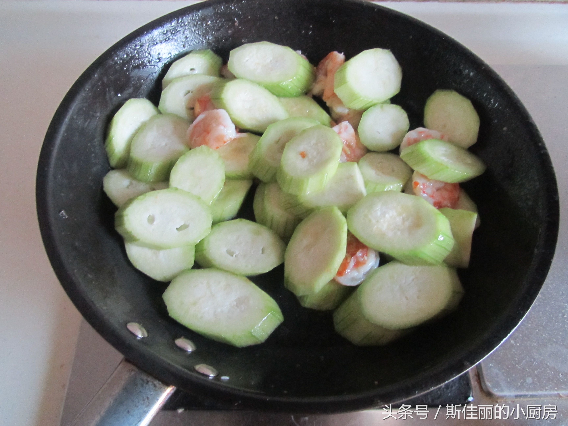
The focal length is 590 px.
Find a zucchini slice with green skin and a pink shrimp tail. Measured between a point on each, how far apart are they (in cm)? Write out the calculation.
Zucchini slice with green skin: at (222, 306), depth ≈ 31.4 cm
Pink shrimp tail: at (211, 129), depth ≈ 34.3 cm
Offset across the image ≈ 10.0 cm
Depth offset = 34.3 − 31.4 = 2.9 cm
Total distance = √(offset across the image² + depth offset²) = √(10.0² + 2.9²) = 10.4 cm
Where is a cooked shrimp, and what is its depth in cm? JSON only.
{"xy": [356, 262], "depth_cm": 31.8}
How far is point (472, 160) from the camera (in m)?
0.35
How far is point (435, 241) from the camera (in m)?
0.30
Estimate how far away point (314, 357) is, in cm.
32.8
